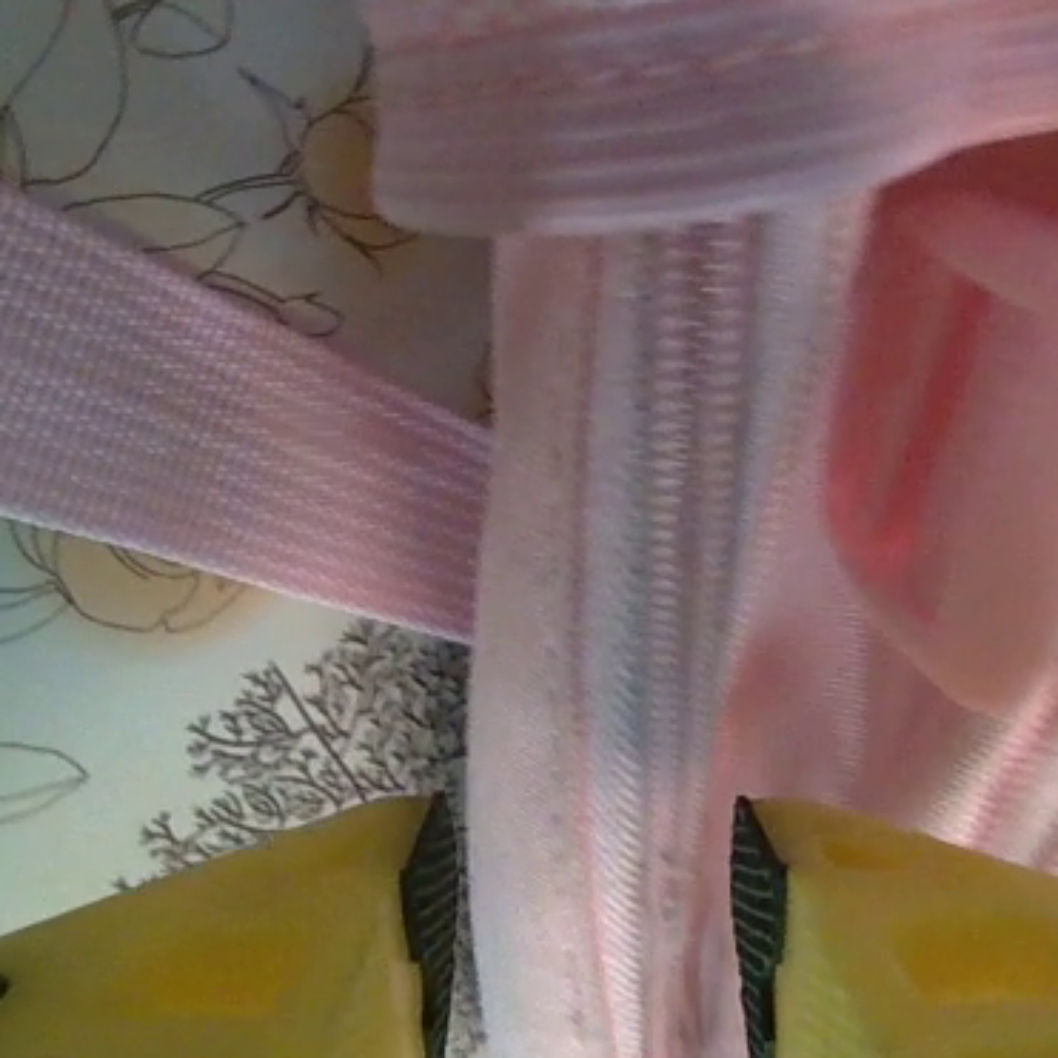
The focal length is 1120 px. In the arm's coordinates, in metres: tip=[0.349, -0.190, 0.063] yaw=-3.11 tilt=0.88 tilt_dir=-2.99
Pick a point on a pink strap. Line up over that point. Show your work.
Pink strap: at (29, 383)
Spot straight below the gripper: (273, 665)
Offset right in the picture ≈ -0.020 m
Offset up in the picture ≈ 0.038 m
Picture right, in the arm's axes = (cos(yaw), sin(yaw)) = (cos(-3.11), sin(-3.11)) = (-1.000, -0.032)
Picture up, in the arm's axes = (-sin(yaw), cos(yaw)) = (0.032, -1.000)
Move = offset right * picture right + offset up * picture up = -0.020 * (-1.000, -0.032) + 0.038 * (0.032, -1.000) = (0.021, -0.037) m
Target = tip + move = (0.349, -0.190) + (0.021, -0.037) = (0.370, -0.227) m
Length of the move = sqrt(0.021^2 + (-0.037)^2) = 0.043 m
Lined up before moving (within 0.02 m)? 0.043 >= 0.02, so no
